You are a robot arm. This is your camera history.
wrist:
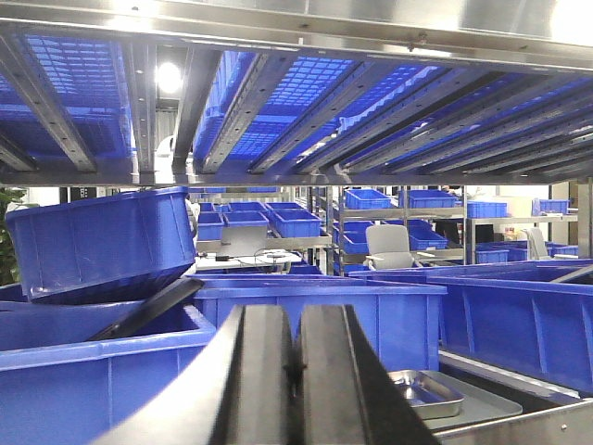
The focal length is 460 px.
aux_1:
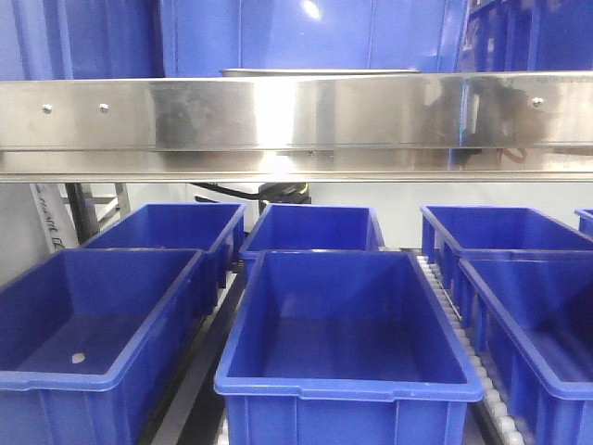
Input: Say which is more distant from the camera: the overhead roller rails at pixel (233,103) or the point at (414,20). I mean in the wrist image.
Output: the overhead roller rails at pixel (233,103)
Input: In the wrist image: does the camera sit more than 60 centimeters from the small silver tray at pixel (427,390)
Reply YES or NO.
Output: YES
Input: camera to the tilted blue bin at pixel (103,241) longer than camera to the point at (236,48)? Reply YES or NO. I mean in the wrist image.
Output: YES
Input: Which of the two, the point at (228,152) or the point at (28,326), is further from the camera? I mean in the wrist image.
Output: the point at (228,152)
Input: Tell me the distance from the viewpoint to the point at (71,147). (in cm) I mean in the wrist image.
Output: approximately 98.4 centimeters
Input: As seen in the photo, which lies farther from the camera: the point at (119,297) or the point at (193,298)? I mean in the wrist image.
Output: the point at (119,297)
